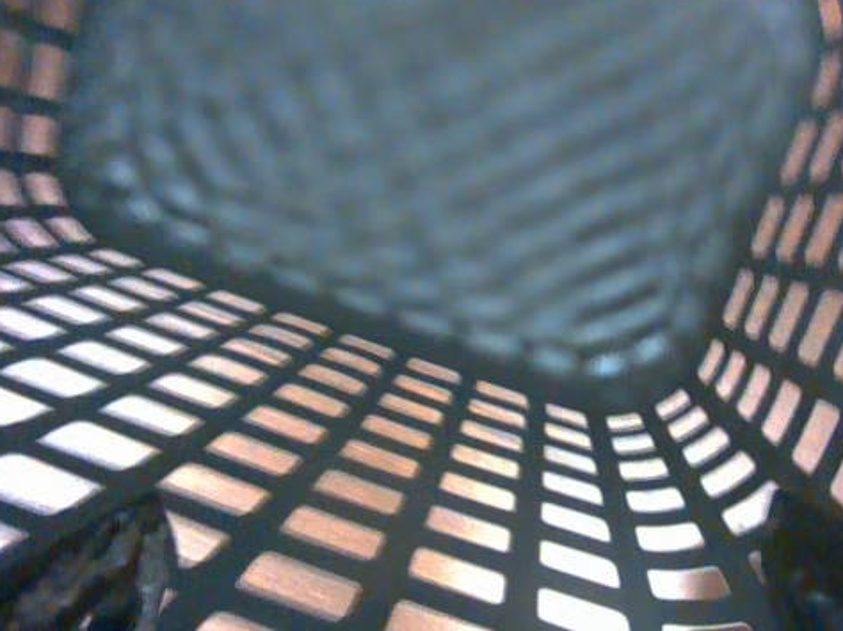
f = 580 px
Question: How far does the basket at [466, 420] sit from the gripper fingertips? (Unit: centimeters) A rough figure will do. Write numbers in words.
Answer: sixteen centimetres

